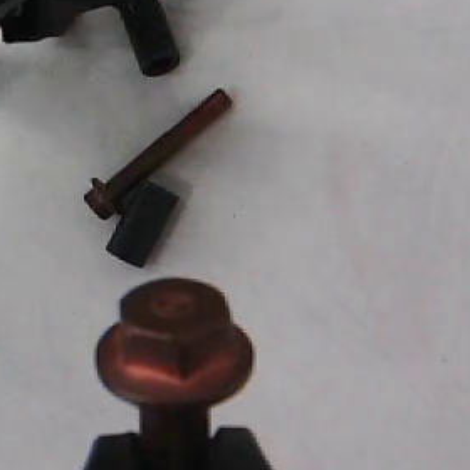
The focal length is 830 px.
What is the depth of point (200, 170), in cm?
32.9
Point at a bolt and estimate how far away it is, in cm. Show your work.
Pixel: (106, 197)
Opposite edges: (93, 208), (220, 89)
Size in the image = sqrt((220 - 93)^2 + (208 - 89)^2) = 174 px
Physical size ≈ 6.9 cm
Depth = focal length * physical size / size in the image = 830 * 6.9 / 174 = 32.9 cm
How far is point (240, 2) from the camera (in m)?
0.330
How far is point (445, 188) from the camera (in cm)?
29.3
